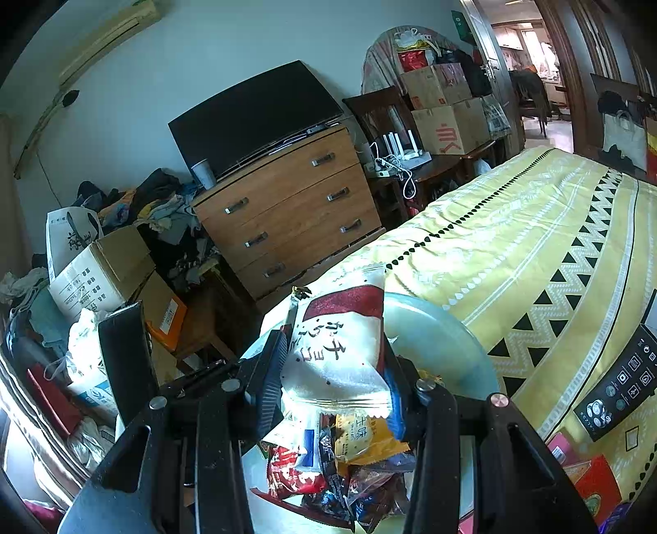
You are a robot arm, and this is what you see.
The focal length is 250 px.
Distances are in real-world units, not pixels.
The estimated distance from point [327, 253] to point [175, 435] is 119.1 centimetres.
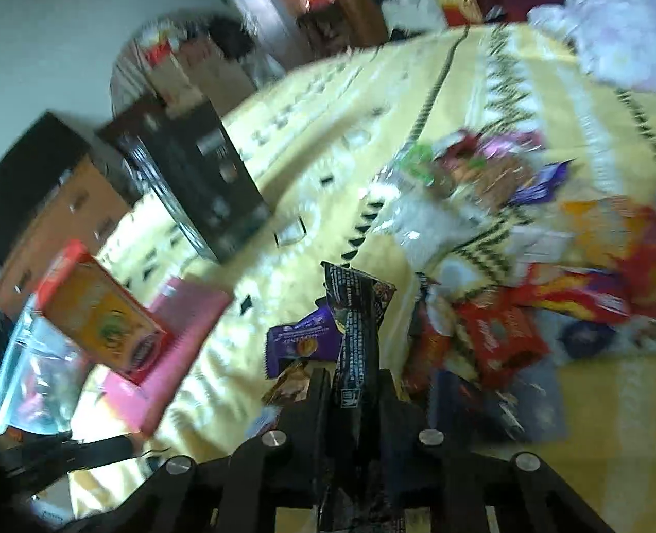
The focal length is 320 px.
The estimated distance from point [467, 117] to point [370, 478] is 44.7 centimetres.
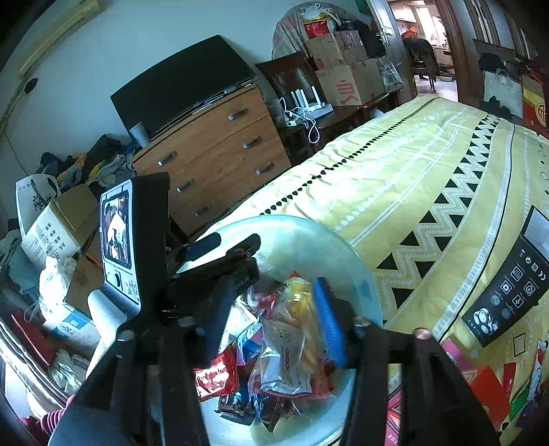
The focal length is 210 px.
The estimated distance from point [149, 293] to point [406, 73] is 284.9 centimetres.
